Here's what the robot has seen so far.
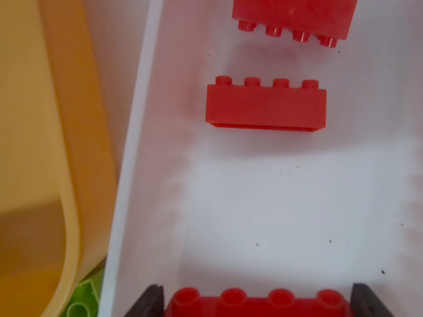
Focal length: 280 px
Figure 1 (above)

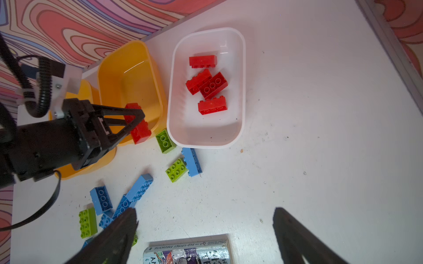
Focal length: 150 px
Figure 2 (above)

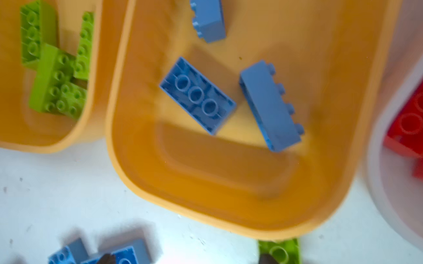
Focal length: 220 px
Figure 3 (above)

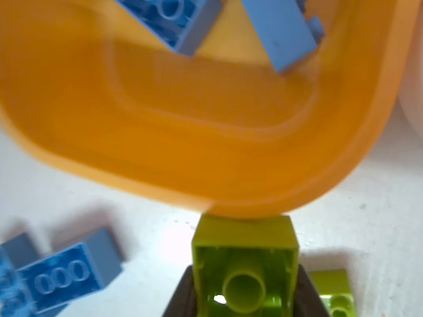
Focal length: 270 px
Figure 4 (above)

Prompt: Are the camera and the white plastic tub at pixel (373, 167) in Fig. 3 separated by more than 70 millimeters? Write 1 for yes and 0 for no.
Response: 1

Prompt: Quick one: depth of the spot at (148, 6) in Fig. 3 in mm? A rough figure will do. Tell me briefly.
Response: Around 174 millimeters.

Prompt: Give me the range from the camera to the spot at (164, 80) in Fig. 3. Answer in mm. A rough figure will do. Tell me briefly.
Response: Close to 192 millimeters.

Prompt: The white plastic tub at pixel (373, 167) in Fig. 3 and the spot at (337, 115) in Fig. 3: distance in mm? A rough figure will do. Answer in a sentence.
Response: My estimate is 41 millimeters.

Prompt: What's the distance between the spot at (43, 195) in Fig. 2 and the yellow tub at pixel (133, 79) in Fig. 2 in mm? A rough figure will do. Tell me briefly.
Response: Roughly 460 millimeters in a straight line.

